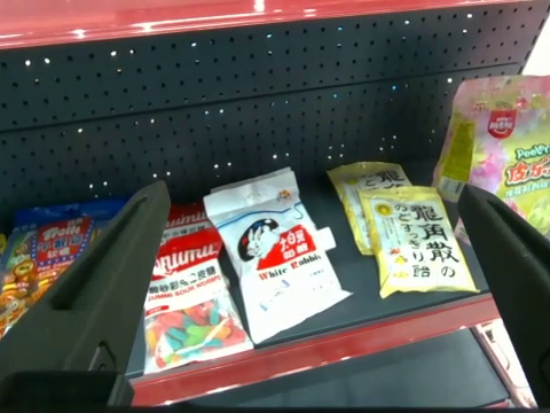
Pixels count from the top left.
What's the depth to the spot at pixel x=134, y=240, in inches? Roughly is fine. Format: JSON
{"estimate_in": 4}

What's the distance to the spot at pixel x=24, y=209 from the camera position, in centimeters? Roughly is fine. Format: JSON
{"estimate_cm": 58}

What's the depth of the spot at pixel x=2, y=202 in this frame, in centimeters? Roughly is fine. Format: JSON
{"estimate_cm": 57}

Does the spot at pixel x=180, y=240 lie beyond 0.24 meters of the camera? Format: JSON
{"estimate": true}

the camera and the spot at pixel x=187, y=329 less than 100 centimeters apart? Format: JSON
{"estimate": true}

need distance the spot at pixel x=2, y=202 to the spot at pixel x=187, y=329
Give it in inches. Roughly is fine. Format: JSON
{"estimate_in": 14}

